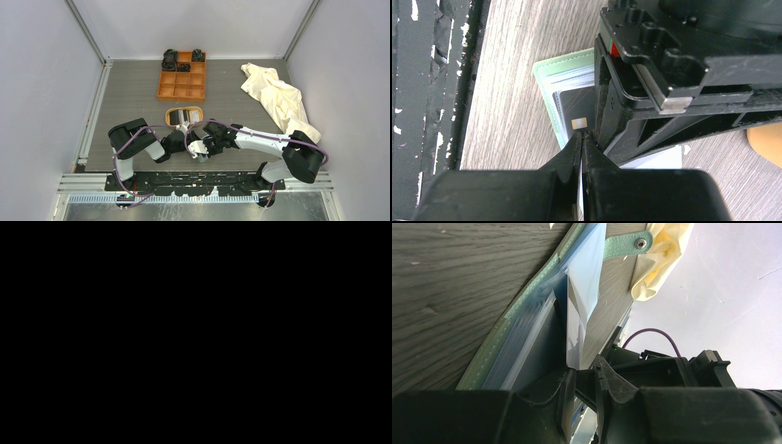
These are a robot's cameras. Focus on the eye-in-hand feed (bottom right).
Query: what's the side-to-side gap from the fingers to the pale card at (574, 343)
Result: 6 millimetres to the left.
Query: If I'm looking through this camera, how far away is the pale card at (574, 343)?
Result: ~126 millimetres.
